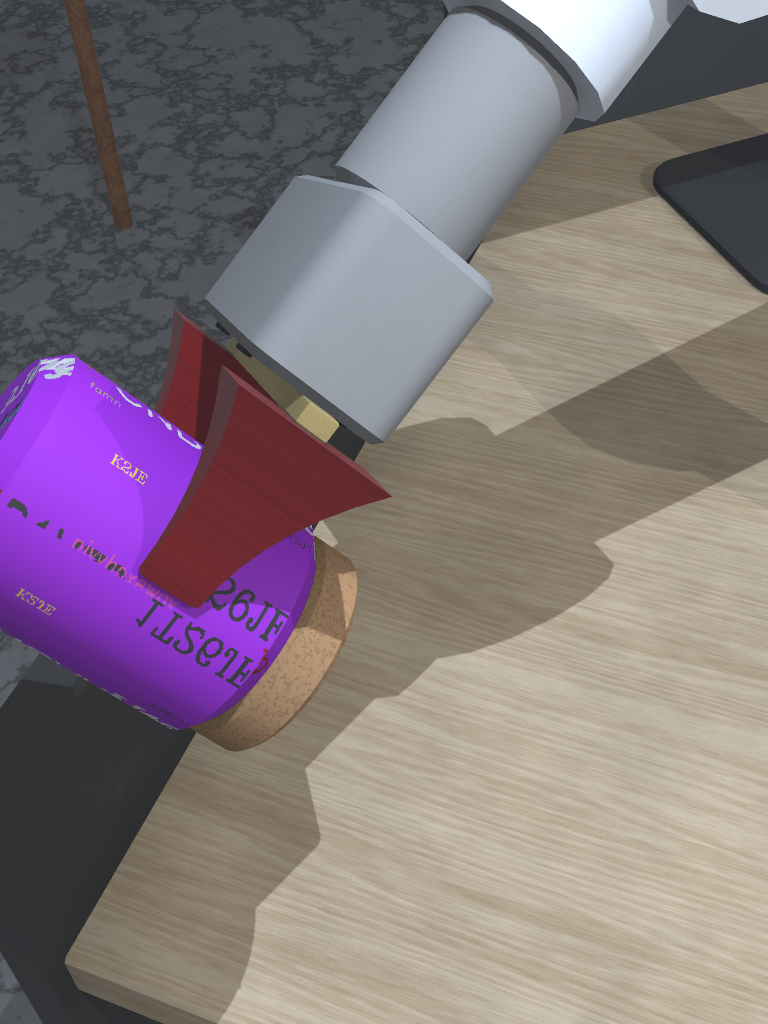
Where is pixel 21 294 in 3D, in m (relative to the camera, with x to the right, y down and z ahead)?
(-0.536, -0.321, 1.879)

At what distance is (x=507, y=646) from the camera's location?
0.627 meters

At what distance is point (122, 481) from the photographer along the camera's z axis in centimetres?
30.6

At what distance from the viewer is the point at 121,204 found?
1.955 metres

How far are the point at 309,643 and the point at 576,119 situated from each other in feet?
1.674

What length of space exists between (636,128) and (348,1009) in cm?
69.7

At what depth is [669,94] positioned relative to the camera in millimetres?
760

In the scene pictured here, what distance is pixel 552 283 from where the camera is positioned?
2.724 feet

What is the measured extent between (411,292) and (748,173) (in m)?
0.673

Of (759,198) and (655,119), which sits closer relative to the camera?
(759,198)

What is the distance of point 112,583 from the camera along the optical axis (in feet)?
1.006

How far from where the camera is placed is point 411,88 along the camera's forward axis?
31.8cm

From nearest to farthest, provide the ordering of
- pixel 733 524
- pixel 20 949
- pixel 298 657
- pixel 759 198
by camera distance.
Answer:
pixel 298 657
pixel 20 949
pixel 733 524
pixel 759 198

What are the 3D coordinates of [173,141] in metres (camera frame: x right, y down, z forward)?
(-0.358, -0.631, 2.163)

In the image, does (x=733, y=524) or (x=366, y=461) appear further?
(x=366, y=461)

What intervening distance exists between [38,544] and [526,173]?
154 millimetres

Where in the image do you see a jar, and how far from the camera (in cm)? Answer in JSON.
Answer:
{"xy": [94, 543], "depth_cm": 30.3}

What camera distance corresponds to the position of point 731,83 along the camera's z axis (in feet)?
2.533
